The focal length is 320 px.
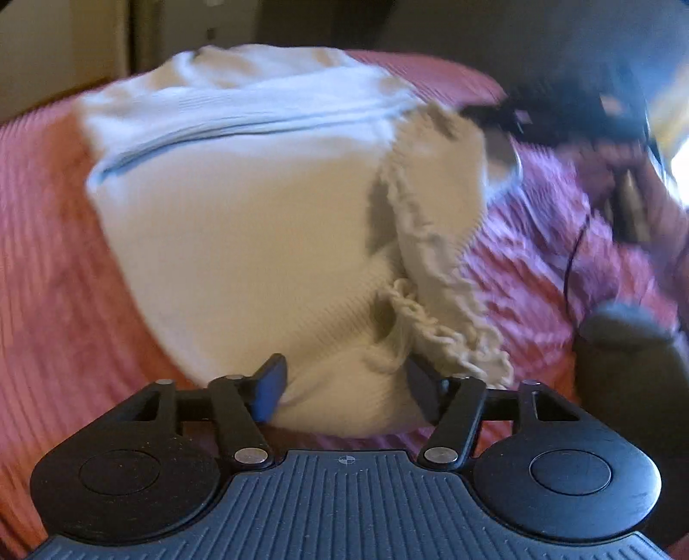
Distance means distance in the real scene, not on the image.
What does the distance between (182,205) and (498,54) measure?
1.41 meters

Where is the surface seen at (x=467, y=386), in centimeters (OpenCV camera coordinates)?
(3.9, 3.2, 9.4)

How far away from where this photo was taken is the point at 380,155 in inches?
11.56

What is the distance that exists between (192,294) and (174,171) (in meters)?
0.11

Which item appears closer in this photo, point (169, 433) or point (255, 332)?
point (169, 433)

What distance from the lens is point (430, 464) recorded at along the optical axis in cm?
6.0

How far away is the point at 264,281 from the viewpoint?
7.51 inches

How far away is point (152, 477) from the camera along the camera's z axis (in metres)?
0.05

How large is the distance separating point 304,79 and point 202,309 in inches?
12.11

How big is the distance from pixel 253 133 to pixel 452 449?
0.950 ft

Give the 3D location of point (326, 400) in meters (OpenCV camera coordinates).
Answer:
(-0.009, 0.053, 0.139)

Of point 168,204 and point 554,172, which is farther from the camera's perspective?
point 554,172

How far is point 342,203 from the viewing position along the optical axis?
24.2cm

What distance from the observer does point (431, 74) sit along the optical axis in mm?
503

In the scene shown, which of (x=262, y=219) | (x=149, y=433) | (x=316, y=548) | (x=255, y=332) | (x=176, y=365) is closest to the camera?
(x=316, y=548)

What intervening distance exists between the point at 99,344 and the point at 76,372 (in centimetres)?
2.3

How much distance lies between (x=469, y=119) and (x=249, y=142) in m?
0.20

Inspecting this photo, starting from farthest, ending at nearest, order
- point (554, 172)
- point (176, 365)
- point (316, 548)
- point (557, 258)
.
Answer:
1. point (554, 172)
2. point (557, 258)
3. point (176, 365)
4. point (316, 548)

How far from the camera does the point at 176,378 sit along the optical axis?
0.15 meters

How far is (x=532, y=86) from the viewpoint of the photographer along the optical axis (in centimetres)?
20.5

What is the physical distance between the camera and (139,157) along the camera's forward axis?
8.12 inches

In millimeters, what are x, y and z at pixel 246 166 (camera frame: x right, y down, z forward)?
(-79, -94, 236)

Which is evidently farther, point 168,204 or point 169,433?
point 168,204
